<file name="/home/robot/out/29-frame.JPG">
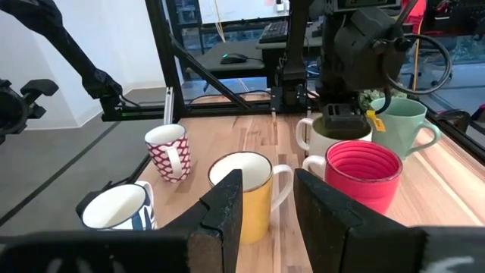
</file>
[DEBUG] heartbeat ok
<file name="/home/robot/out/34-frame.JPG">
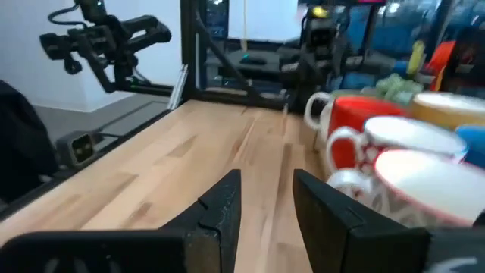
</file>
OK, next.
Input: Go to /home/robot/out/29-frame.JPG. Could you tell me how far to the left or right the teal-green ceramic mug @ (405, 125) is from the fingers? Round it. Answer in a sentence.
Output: It comes to 25cm to the right.
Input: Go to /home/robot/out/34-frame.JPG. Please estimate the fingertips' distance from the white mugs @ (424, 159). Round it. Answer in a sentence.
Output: I estimate 15cm.
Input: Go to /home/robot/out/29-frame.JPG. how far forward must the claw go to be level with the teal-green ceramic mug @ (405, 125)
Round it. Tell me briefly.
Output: Looks like 29cm.
